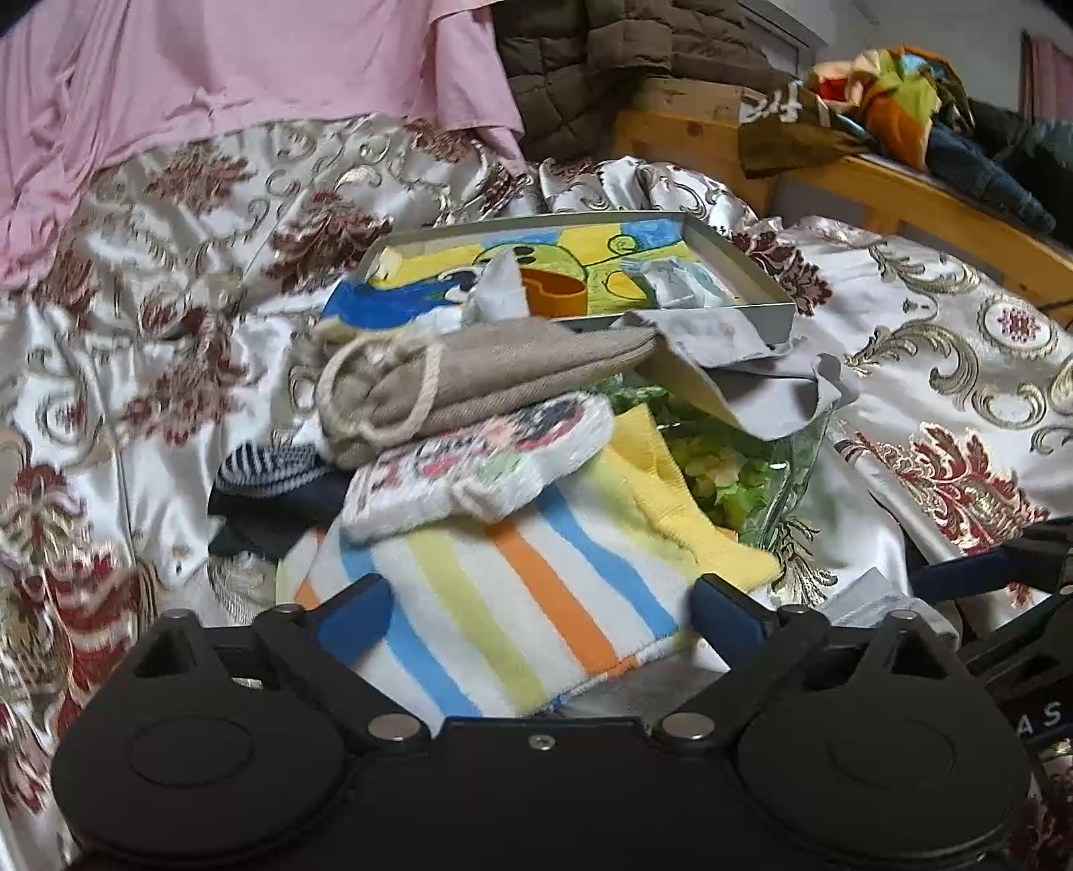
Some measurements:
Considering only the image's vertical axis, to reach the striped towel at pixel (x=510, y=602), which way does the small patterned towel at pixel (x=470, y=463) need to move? down
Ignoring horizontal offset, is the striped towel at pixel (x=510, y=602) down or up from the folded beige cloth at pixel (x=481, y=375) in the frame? down
